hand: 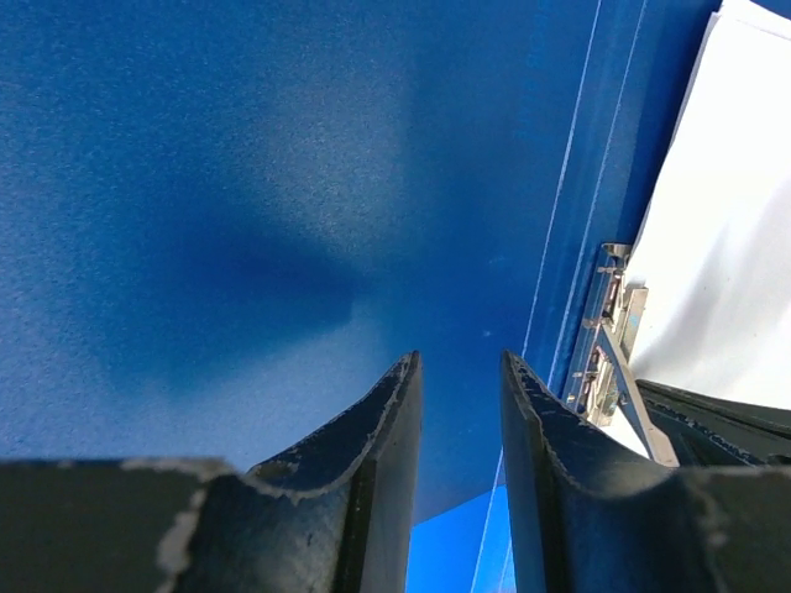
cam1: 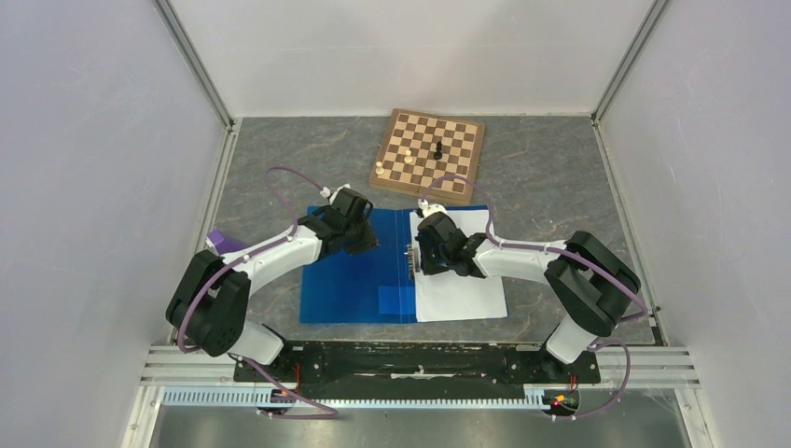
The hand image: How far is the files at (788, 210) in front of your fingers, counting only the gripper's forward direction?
0.118 metres.

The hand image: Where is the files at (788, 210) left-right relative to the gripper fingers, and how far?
0.160 metres to the right.

